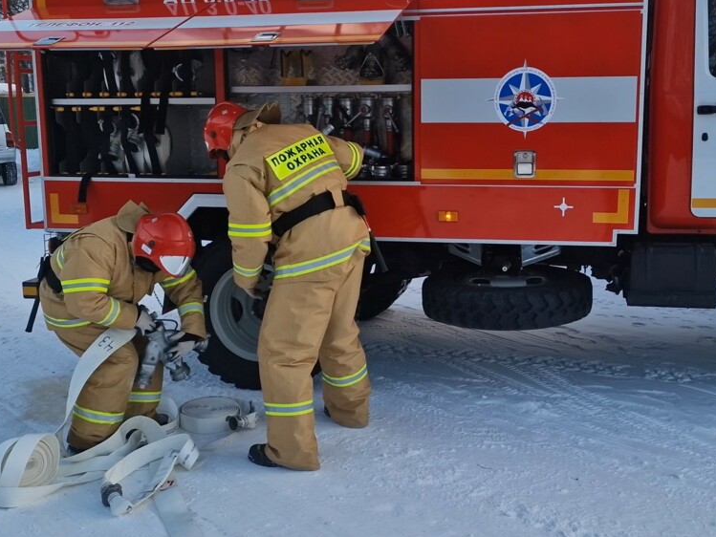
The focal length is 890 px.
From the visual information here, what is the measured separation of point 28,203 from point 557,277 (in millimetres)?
3324

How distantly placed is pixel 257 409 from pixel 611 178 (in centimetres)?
233

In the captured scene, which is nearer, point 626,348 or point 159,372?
point 159,372

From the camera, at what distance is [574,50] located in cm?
465

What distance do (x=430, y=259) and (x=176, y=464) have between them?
81.3 inches

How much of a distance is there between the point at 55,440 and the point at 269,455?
95 cm

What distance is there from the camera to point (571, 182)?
15.6 feet

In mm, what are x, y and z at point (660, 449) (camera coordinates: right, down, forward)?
(1462, 876, 4280)

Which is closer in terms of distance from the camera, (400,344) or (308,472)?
(308,472)

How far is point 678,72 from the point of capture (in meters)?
4.66

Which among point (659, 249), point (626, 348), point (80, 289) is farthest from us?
point (626, 348)

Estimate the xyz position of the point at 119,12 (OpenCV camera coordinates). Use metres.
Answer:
(-1.40, -1.51, 5.27)

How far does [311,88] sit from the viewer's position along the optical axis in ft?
17.2

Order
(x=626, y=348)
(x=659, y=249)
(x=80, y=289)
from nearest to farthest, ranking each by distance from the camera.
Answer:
1. (x=80, y=289)
2. (x=659, y=249)
3. (x=626, y=348)

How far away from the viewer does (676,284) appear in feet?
16.0

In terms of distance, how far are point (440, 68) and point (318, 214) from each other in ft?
3.95

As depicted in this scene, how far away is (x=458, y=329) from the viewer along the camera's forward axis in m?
6.83

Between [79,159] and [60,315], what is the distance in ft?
4.94

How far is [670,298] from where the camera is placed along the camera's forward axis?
490 centimetres

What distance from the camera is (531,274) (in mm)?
5210

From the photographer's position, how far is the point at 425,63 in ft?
15.9

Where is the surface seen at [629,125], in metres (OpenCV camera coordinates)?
(1.43, -0.75, 4.64)

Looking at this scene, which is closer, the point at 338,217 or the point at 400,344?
the point at 338,217
